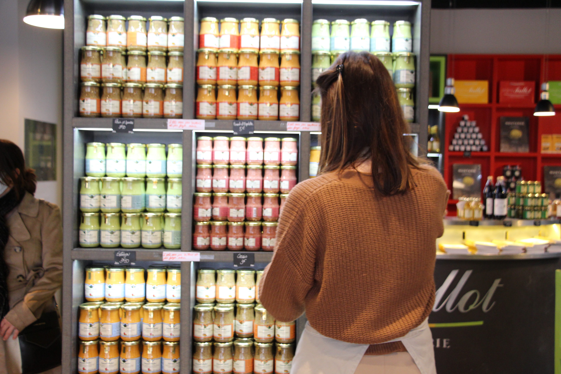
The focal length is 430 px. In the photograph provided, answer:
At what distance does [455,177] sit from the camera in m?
5.80

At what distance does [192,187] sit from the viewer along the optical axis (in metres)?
2.27

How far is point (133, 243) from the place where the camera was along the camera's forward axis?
228 centimetres

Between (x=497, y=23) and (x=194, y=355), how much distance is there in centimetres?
593

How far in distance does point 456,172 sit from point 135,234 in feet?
15.6

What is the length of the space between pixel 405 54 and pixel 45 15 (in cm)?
212

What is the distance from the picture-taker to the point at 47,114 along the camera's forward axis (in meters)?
4.16

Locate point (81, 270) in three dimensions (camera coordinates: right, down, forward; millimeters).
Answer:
(-1100, 460, 2369)

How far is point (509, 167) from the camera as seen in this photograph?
17.6 feet

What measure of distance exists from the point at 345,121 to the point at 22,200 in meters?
1.98

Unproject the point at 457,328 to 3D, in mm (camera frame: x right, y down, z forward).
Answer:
(1234, 988, 2986)

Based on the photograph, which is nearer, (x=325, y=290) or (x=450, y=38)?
(x=325, y=290)

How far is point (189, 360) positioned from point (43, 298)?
825 mm

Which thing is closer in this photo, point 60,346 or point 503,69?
point 60,346

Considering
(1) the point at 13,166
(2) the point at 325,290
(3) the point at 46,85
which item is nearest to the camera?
(2) the point at 325,290

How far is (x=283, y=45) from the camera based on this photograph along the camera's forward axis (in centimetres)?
230

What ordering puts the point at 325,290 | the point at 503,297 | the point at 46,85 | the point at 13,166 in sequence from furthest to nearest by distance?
1. the point at 46,85
2. the point at 503,297
3. the point at 13,166
4. the point at 325,290

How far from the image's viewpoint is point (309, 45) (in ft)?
7.34

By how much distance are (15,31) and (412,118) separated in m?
3.33

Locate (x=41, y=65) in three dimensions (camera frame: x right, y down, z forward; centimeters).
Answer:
(-226, -115, 406)

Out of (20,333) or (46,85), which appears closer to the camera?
(20,333)

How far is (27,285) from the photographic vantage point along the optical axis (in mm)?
2225

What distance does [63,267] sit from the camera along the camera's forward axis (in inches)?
88.9
